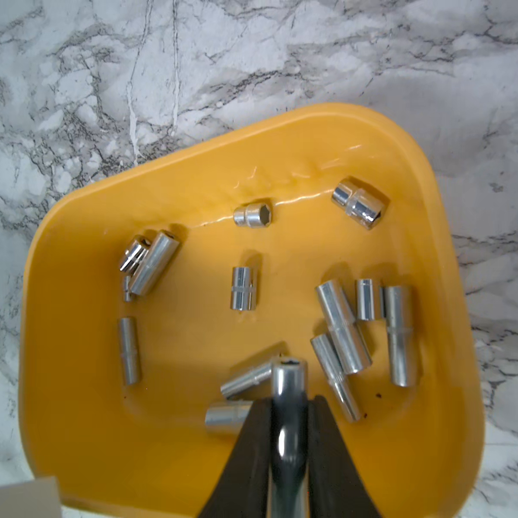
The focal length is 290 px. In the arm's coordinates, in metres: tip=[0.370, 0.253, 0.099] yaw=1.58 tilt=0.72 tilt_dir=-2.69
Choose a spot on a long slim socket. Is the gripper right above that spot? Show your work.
Long slim socket: pixel (320, 342)
Spot straight below the gripper: (292, 418)
Gap right in the image ≈ -0.010 m (measured parallel to the ground, though from here the point appears right of the landing spot)
Gap up in the image ≈ 0.015 m
Image right, in the arm's axes = (cos(yaw), sin(yaw)) = (cos(1.58), sin(1.58)) = (-0.009, 1.000)
Image up, in the arm's axes = (-sin(yaw), cos(yaw)) = (-1.000, -0.009)
Move = gap right × image right + gap up × image up = -0.010 × (-0.009, 1.000) + 0.015 × (-1.000, -0.009) = (-0.015, -0.010) m
Target = tip + move = (0.370, 0.253) + (-0.015, -0.010) = (0.355, 0.243) m
Distance to move = √((-0.015)² + (-0.010)²) = 0.018 m
Lined up (within 0.02 m)? 0.018 < 0.02, so yes
